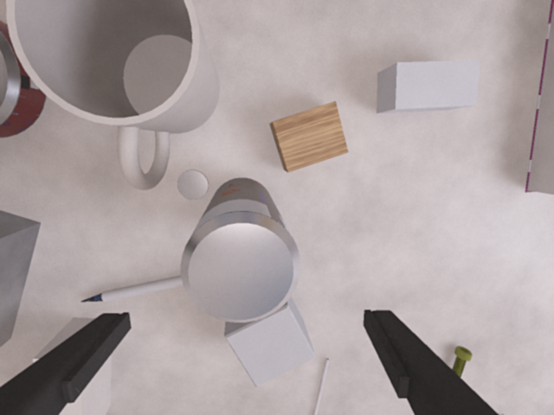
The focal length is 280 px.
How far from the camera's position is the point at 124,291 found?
0.25m

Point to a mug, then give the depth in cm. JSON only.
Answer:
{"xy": [120, 68], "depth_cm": 20.9}

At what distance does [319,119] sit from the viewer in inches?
8.63

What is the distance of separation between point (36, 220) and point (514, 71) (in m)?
0.43

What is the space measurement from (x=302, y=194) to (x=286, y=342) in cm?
12.3

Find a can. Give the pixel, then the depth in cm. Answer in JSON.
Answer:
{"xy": [241, 255], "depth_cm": 12.1}

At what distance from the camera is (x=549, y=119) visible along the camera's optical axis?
0.26 metres

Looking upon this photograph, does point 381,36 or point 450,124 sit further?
point 450,124

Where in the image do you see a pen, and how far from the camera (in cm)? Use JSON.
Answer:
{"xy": [137, 290], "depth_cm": 24.8}

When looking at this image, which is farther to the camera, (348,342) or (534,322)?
(534,322)

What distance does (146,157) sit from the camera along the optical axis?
234 millimetres

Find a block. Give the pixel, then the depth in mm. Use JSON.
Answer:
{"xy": [309, 137], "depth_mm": 221}

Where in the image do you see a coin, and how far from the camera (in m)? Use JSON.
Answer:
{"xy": [192, 184], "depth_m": 0.241}

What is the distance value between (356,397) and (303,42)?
358 millimetres

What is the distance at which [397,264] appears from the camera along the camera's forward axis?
0.930ft

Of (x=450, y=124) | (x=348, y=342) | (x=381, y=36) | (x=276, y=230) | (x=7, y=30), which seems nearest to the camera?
(x=276, y=230)

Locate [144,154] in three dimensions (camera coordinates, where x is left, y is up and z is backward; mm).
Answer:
(109, 44, -233)

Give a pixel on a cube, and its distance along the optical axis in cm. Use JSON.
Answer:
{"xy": [271, 343], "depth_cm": 22.3}

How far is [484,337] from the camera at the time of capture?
1.037 feet

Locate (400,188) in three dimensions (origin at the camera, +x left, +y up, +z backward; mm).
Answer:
(-115, 17, -266)

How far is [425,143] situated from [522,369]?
0.985 feet

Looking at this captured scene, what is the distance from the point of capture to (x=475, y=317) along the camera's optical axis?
0.31 meters

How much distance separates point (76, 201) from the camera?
23.5 cm
